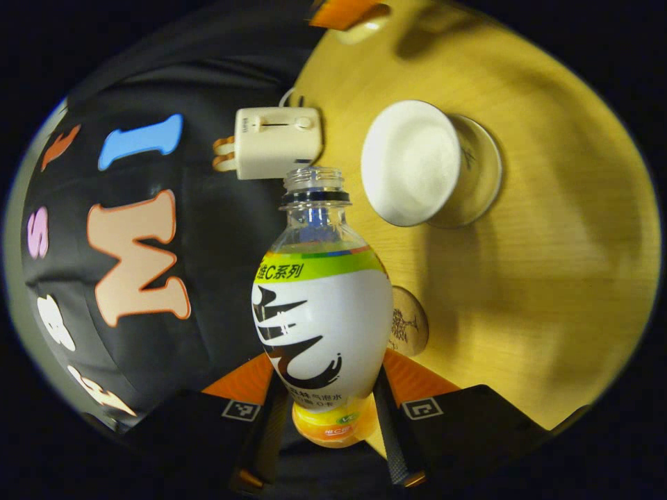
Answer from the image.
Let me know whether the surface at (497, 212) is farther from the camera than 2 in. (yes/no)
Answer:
yes
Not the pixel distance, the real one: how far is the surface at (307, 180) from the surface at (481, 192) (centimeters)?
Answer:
approx. 12.1 cm
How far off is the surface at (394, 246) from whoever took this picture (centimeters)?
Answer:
approx. 24.4 cm
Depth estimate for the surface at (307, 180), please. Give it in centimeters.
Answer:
approx. 9.2 cm
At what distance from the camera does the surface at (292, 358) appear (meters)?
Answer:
approx. 0.076 m
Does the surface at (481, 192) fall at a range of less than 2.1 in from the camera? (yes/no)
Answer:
no
